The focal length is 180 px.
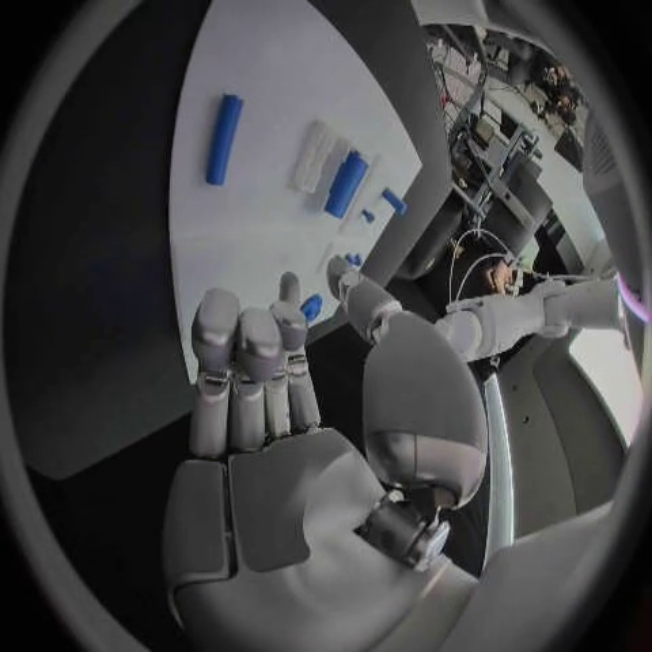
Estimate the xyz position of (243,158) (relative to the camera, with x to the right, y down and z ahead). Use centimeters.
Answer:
(-6.0, -10.3, 11.0)

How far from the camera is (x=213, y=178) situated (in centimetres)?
9.4

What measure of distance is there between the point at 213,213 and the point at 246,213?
0.03 metres

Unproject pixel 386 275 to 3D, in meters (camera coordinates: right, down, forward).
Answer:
(0.249, -0.153, 0.661)

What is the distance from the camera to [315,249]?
0.834ft

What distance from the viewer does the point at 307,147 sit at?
136 mm

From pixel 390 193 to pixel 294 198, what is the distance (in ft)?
0.54

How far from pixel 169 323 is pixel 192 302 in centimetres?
4.1

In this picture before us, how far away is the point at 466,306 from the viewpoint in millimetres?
323

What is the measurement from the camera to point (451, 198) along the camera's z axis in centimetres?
102.3

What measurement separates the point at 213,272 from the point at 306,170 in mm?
122

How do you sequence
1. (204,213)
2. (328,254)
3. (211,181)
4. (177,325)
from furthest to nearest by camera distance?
(328,254), (177,325), (204,213), (211,181)

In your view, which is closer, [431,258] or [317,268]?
[317,268]

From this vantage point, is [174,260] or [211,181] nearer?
[211,181]

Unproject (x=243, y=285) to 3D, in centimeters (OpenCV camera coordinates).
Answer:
(-9.4, -3.8, 20.8)

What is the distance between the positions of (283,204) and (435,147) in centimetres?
33.3

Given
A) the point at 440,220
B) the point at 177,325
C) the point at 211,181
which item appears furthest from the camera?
the point at 440,220

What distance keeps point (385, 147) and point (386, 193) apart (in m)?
0.07

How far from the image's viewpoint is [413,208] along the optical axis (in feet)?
1.31

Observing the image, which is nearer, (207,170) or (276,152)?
(207,170)

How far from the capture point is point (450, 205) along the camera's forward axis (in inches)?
41.44

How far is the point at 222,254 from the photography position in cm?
15.8

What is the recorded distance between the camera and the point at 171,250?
0.12m
